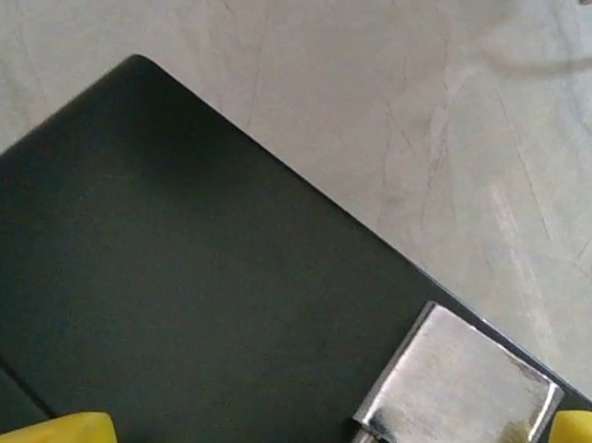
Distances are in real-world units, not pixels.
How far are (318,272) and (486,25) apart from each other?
12.14 inches

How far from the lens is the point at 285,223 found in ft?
0.41

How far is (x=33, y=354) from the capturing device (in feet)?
0.38

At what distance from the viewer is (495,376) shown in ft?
0.32

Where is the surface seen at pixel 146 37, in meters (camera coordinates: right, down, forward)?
(-0.093, -0.116, 0.367)

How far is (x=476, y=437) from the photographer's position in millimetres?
94

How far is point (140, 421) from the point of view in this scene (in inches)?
4.29

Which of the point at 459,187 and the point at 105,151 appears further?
the point at 459,187

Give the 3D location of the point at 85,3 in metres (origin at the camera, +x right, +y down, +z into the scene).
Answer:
(-0.135, -0.140, 0.378)

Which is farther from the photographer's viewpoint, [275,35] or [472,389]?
[275,35]

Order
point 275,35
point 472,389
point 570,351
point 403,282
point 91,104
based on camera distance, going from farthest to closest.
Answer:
point 275,35
point 570,351
point 91,104
point 403,282
point 472,389

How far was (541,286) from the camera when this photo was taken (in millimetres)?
300

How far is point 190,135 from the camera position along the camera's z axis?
0.446ft

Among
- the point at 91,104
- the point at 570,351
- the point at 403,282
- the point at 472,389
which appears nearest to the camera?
the point at 472,389

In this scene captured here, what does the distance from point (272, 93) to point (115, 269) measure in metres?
0.24

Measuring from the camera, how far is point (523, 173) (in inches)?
12.85

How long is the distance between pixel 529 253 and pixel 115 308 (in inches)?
9.85

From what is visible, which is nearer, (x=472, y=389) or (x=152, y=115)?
(x=472, y=389)

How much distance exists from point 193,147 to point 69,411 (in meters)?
0.06

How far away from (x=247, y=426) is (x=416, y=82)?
0.938ft

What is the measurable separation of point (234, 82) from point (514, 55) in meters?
0.18

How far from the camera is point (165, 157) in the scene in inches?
5.25

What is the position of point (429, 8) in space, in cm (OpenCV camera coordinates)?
(8.8, -14.1, 37.5)
